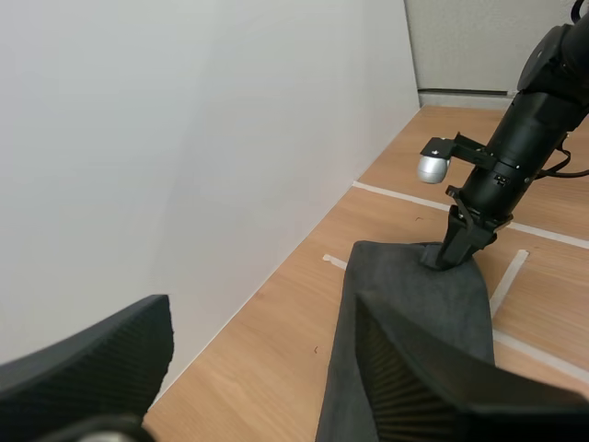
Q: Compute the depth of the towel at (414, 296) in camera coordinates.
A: 0.442 meters.
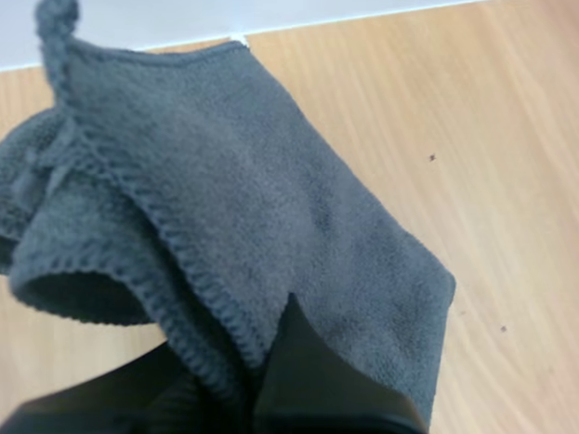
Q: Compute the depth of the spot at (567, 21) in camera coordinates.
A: 0.270 meters.
